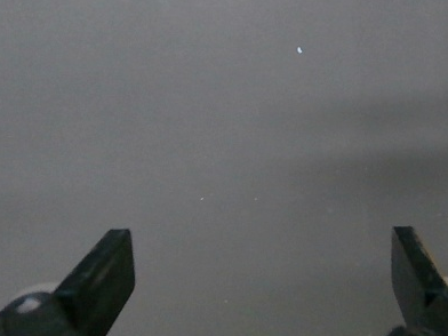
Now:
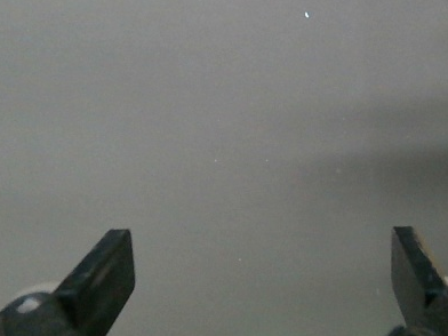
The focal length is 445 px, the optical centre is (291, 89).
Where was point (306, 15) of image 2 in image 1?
[299, 50]
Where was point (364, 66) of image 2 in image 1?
[358, 104]
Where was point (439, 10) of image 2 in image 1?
[437, 48]
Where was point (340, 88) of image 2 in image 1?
[333, 126]
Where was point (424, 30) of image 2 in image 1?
[421, 68]
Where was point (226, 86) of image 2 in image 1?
[214, 122]
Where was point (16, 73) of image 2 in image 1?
out of view
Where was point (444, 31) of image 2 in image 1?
[441, 69]
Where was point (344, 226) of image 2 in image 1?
[335, 269]
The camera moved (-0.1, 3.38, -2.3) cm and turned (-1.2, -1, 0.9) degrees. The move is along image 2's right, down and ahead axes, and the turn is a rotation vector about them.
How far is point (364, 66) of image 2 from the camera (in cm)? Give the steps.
Match in image 1: (358, 104)
Lens distortion: small
Without the rotation = (358, 104) rotated by (1.2, 1, -0.9) degrees = (366, 94)
Disparity in y = 94 − 66 = 28 px
Pixels from centre = 94 − 89 = 5 px
Depth = (focal length × move down − pixels from centre × move ahead) / disparity = (445 × 3.38 − 5 × (-2.3)) / 28 = (1504.1 − (-11.5)) / 28 = 1515.6 / 28 = 54.1 cm
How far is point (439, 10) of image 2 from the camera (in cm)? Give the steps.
Match in image 1: (437, 48)
Lens distortion: small
Without the rotation = (437, 48) rotated by (1.2, 1, -0.9) degrees = (445, 36)
Disparity in y = 36 − 10 = 26 px
Pixels from centre = 36 − 89 = -53 px
Depth = (focal length × move down − pixels from centre × move ahead) / disparity = (445 × 3.38 − (-53) × (-2.3)) / 26 = (1504.1 − 121.9) / 26 = 1382.2 / 26 = 53.2 cm
